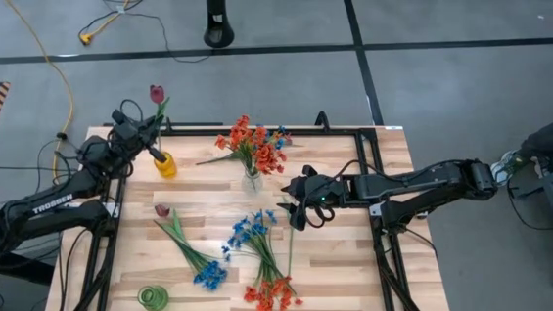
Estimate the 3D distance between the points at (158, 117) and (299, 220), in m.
0.469
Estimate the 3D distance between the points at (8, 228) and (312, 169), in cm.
75.9
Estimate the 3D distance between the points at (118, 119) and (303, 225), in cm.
56.5
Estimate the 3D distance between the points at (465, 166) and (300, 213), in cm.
39.4
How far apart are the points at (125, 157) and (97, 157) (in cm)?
9.0
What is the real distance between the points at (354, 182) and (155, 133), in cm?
53.6
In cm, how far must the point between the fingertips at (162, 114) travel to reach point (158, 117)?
1.7
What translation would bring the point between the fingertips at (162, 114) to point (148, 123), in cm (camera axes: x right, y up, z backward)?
-3.5, -2.7, 1.7
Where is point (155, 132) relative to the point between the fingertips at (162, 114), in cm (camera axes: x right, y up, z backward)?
-2.2, -4.8, -0.2
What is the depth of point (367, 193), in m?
0.730
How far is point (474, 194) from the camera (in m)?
0.675
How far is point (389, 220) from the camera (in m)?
0.899
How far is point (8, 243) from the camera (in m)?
0.707
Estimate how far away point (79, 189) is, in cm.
77.4
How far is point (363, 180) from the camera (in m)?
0.745
